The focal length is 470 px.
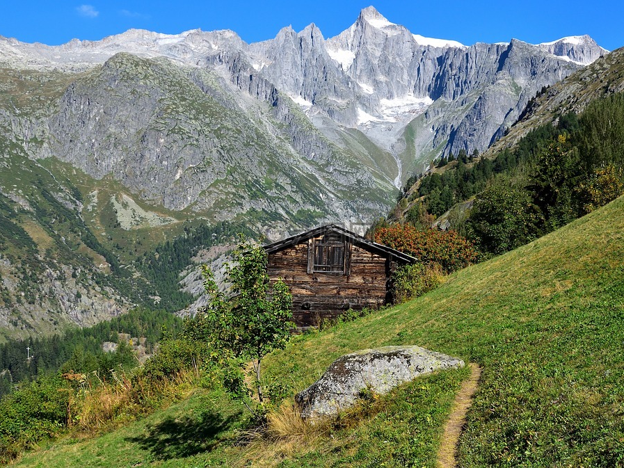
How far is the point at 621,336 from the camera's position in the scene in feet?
42.9

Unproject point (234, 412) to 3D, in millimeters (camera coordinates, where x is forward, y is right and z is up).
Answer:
(17653, -2949, -6743)

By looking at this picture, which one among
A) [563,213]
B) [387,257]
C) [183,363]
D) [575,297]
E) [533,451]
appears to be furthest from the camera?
[563,213]

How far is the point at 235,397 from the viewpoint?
14.2 meters

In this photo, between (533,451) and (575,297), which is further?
(575,297)

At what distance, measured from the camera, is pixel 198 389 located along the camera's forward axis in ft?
72.0

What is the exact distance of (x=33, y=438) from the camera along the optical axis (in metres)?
19.8

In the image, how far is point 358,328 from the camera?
27.6m

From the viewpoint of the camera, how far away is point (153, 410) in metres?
20.9

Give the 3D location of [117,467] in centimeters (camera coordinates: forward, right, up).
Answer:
(1559, -647, -779)

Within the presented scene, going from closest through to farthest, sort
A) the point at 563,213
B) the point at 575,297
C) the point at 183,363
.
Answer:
the point at 575,297 → the point at 183,363 → the point at 563,213

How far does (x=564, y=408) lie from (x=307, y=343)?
59.2ft

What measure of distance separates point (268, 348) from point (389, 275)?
2301 centimetres

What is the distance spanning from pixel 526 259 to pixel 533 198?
25.8 m

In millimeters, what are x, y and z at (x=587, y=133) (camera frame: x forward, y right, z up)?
(60749, 36134, 13128)

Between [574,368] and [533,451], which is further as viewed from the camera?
[574,368]

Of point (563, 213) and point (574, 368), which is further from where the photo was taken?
point (563, 213)

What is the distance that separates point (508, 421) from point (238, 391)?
7.83 meters

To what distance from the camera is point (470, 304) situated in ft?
74.3

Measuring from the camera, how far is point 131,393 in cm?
2171

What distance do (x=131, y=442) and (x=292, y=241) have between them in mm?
20690

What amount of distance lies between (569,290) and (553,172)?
109ft

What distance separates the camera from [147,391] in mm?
21745
